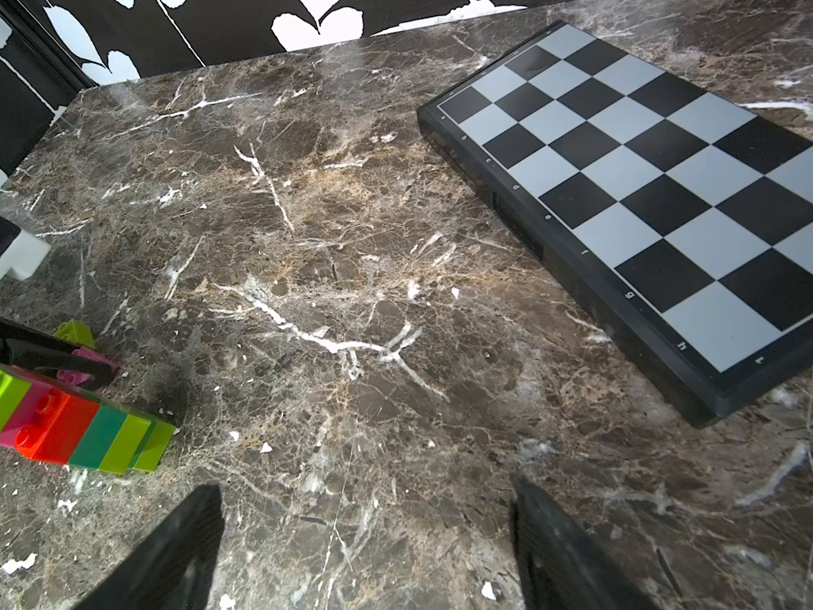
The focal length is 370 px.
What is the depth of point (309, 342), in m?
0.284
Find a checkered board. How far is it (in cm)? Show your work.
Location: (721, 239)
Edges: (571, 290), (759, 116)
Size in the image = sqrt((759 - 571)^2 + (290 - 116)^2) = 256 px
Actual size ≈ 15.0 cm
Depth = focal length * actual size / size in the image = 370 * 15.0 / 256 = 21.7 cm
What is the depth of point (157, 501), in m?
0.260
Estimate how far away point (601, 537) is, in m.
0.181
